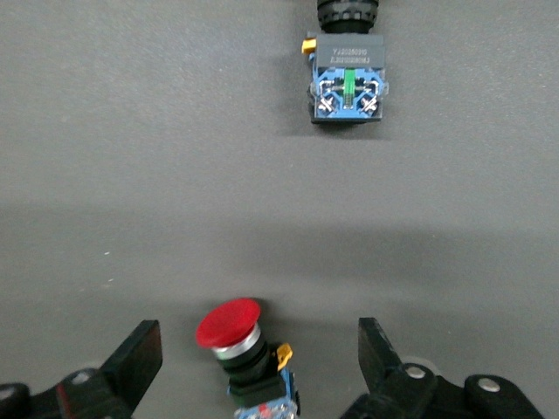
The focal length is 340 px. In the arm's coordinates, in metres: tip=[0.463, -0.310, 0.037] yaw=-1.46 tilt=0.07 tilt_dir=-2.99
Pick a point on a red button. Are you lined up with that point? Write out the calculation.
Red button: at (229, 326)
Spot straight below the gripper: (265, 302)
Error right in the image ≈ -0.020 m
Error up in the image ≈ -0.004 m
Image right, in the arm's axes = (cos(yaw), sin(yaw)) = (cos(-1.46), sin(-1.46)) = (0.111, -0.994)
Image up, in the arm's axes = (-sin(yaw), cos(yaw)) = (0.994, 0.111)
Move = error right × image right + error up × image up = -0.020 × (0.111, -0.994) + (-0.004) × (0.994, 0.111) = (-0.006, 0.019) m
New position = tip + move = (0.463, -0.310) + (-0.006, 0.019) = (0.457, -0.291) m
Distance to move = √((-0.006)² + 0.019²) = 0.01992 m
Lined up (within 0.02 m)? 0.01992 < 0.02, so yes
